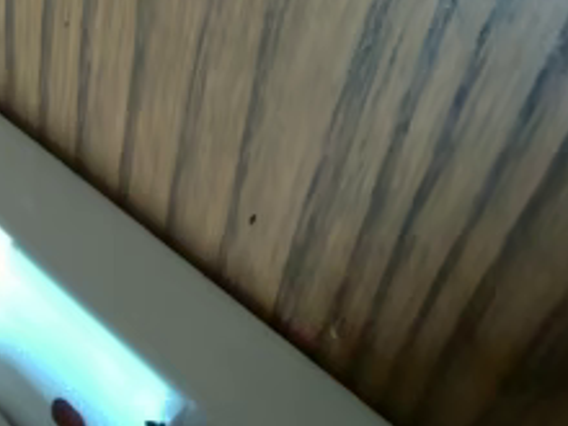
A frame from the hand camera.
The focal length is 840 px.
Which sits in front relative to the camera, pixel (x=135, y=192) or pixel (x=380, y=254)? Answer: Pixel (x=380, y=254).
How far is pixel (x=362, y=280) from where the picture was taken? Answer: Approximately 99 mm.
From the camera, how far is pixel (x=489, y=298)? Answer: Approximately 89 mm.
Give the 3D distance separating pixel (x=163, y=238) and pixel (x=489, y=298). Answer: Approximately 50 mm.
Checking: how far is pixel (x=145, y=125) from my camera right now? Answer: Approximately 113 mm.
